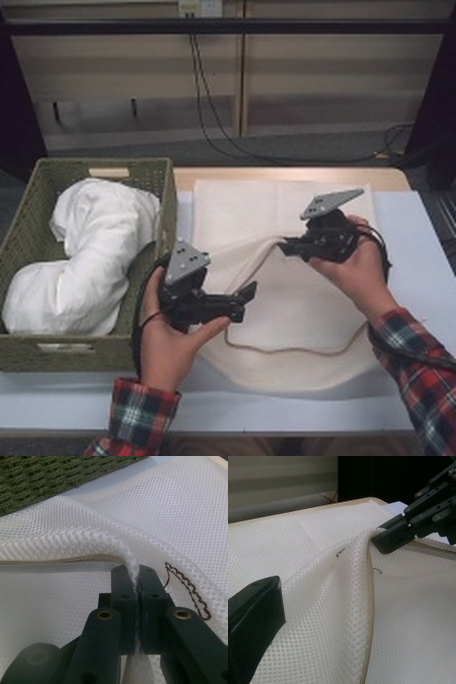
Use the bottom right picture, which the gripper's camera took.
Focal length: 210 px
Let me know the depth of the spot at (436, 501). Report lengths in millimetres. -> 193 millimetres
What is the distance between the camera and the spot at (439, 605), in millimetres? -> 265 millimetres
i need the depth for the spot at (303, 540)
Report lengths in millimetres. -> 365 millimetres
I'm trying to figure out how much farther back the spot at (256, 478) is than the spot at (270, 519). Any idea, in millimetres? -> 973 millimetres
Camera-wise, the spot at (231, 506) or the spot at (347, 529), which is closer? -> the spot at (347, 529)
Q: distance between the spot at (256, 478) and the spot at (231, 506), in millimetres? -> 244 millimetres
